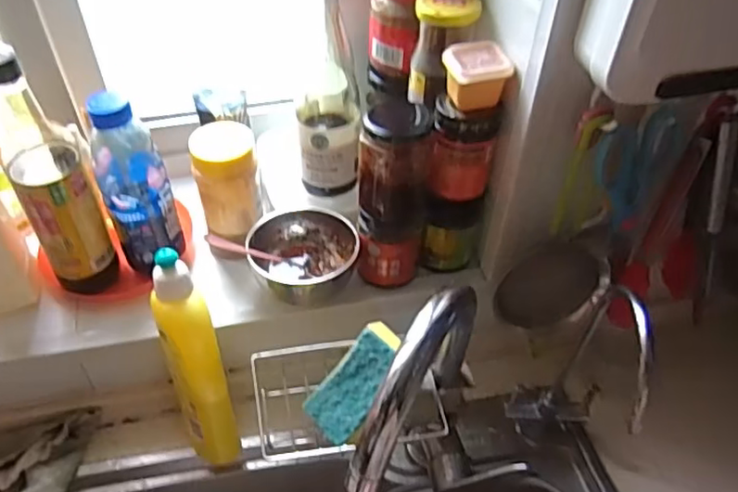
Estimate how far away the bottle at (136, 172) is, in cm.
66.5
